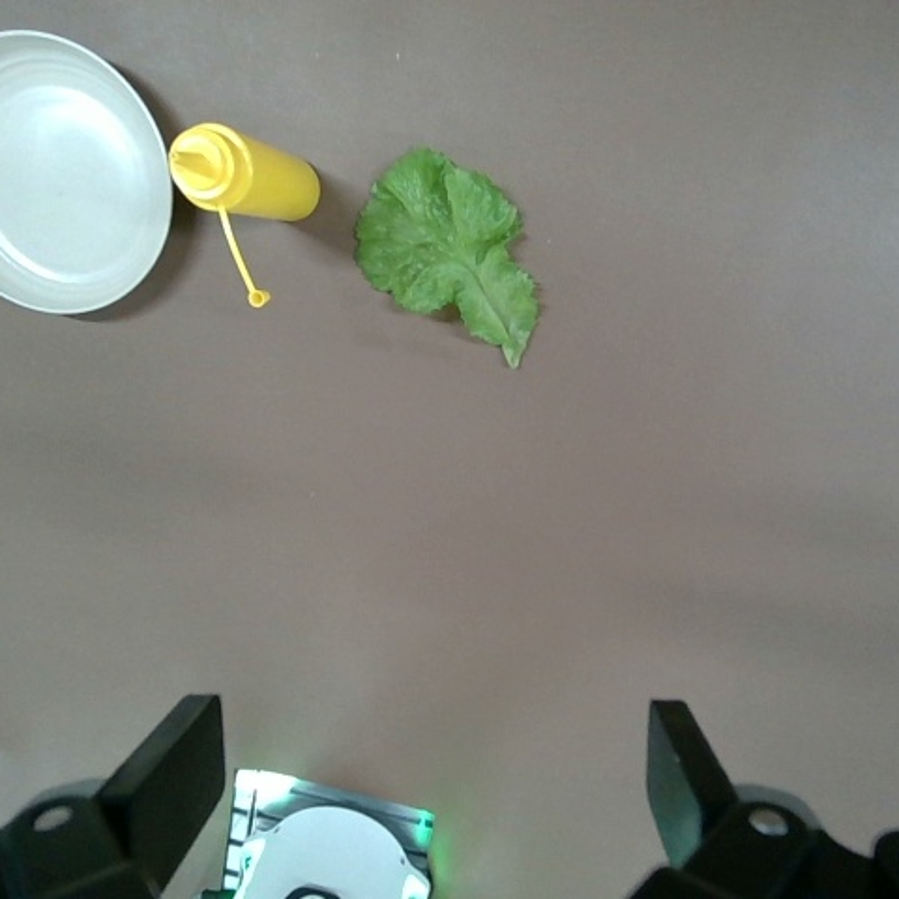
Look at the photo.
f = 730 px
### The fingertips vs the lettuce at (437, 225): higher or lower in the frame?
Lower.

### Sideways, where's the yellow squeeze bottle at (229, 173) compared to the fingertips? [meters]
Left: 0.133 m.

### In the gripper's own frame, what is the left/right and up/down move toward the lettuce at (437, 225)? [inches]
Left: 1.0 in and up: 7.2 in.

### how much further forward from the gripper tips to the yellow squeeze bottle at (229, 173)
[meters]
0.267 m.

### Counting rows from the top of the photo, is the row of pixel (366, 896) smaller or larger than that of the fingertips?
Larger.

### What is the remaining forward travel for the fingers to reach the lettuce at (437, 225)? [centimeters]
39.6 cm.

